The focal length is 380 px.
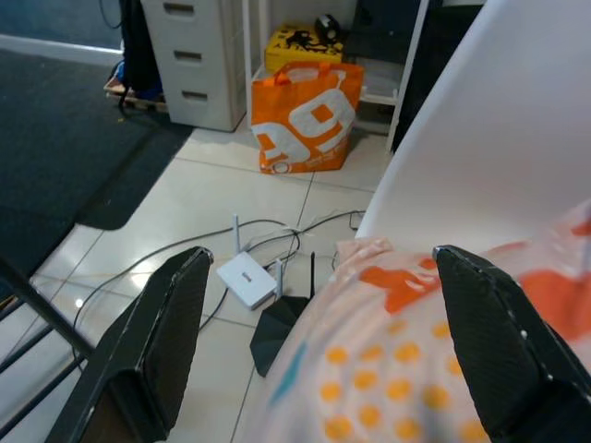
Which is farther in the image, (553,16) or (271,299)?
(271,299)

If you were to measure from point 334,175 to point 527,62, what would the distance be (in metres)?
0.904

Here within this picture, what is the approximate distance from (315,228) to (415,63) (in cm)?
61.0

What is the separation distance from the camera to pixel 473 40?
0.458m

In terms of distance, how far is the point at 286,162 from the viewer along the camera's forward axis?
130.3 centimetres

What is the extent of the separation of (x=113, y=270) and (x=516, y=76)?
1.047 metres

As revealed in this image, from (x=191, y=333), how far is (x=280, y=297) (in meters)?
0.926

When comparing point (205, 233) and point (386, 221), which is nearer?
point (386, 221)

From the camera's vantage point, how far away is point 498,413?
3.07 inches

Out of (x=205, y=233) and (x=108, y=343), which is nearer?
(x=108, y=343)

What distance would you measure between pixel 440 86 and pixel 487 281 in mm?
471

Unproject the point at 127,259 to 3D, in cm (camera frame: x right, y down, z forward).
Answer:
(-49.7, 11.4, 109.3)

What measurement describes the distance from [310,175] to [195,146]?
1.502ft

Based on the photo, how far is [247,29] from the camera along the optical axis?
1242 mm

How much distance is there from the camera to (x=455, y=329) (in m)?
0.099

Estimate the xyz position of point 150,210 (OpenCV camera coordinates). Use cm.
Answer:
(-47.7, -3.1, 121.4)

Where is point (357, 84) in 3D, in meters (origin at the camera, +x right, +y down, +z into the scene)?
(0.184, -0.430, 1.195)

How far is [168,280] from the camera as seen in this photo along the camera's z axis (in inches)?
3.32

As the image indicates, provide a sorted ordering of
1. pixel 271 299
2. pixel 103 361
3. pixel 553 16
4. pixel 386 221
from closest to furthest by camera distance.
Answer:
pixel 103 361 → pixel 553 16 → pixel 386 221 → pixel 271 299

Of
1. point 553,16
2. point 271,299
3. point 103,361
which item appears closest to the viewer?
point 103,361

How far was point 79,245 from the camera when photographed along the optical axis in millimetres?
1117

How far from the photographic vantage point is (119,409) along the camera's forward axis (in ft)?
0.217

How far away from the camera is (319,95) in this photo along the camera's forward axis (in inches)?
46.14
